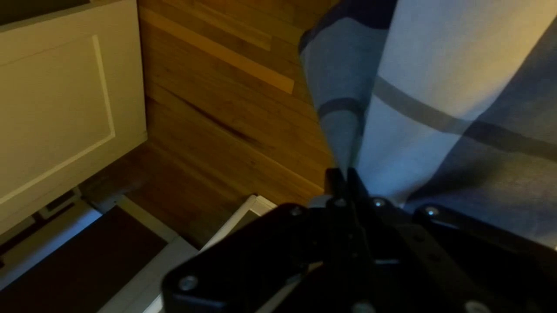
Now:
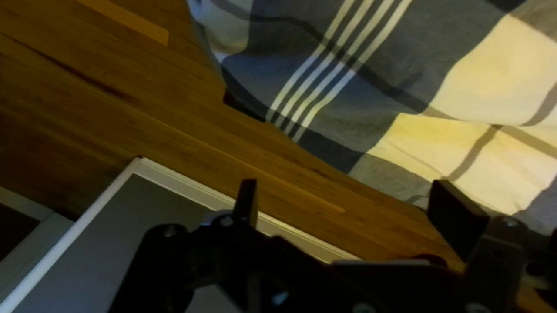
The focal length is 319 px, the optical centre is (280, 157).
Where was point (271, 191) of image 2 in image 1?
hidden
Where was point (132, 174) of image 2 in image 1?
[248, 211]
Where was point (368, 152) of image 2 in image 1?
out of view
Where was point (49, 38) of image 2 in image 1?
[194, 90]
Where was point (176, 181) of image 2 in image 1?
hidden
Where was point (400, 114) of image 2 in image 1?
out of view
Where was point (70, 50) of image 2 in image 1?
[209, 99]
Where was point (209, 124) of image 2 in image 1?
[323, 167]
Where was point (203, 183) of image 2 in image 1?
hidden
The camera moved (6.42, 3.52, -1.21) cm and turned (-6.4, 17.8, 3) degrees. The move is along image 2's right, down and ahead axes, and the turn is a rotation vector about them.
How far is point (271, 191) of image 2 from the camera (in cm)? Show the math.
Same point in image 1: hidden, so can't triangulate
Depth by eye ≈ 154.6 cm
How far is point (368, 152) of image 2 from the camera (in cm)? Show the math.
Same point in image 1: out of view, so can't triangulate
Depth by eye ≈ 29.6 cm
